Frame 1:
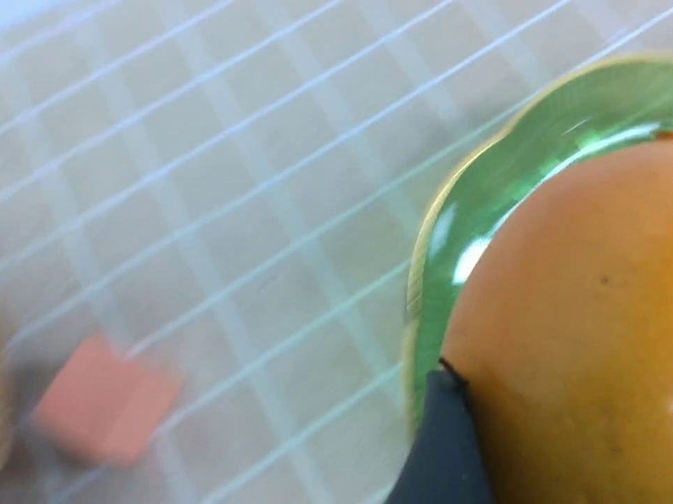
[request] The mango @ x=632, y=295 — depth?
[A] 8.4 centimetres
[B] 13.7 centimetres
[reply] [A] 8.4 centimetres
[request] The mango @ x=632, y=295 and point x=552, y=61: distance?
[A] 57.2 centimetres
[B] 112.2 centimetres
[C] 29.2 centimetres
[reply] [C] 29.2 centimetres
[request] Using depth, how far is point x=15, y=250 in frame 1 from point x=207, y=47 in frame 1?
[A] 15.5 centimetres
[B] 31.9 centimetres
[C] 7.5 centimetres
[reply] [A] 15.5 centimetres
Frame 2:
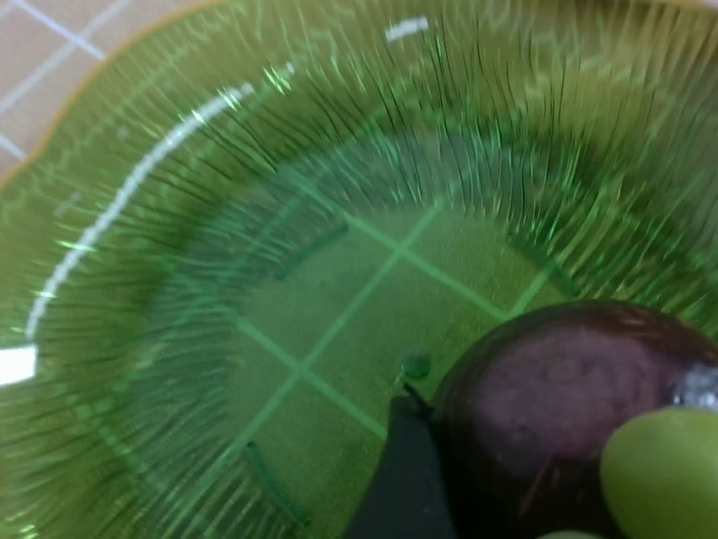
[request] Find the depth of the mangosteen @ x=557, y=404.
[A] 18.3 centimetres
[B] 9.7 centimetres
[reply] [B] 9.7 centimetres
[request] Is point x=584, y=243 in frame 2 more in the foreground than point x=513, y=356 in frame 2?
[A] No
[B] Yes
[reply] [A] No
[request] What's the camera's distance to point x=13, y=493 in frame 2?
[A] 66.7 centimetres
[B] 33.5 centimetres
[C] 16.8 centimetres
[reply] [C] 16.8 centimetres
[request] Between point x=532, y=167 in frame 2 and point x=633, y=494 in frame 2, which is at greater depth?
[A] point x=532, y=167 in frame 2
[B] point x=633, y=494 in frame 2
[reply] [A] point x=532, y=167 in frame 2
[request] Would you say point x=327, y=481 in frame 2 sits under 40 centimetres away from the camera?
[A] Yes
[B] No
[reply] [A] Yes
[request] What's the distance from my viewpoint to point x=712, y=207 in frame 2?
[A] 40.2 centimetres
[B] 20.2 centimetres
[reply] [B] 20.2 centimetres
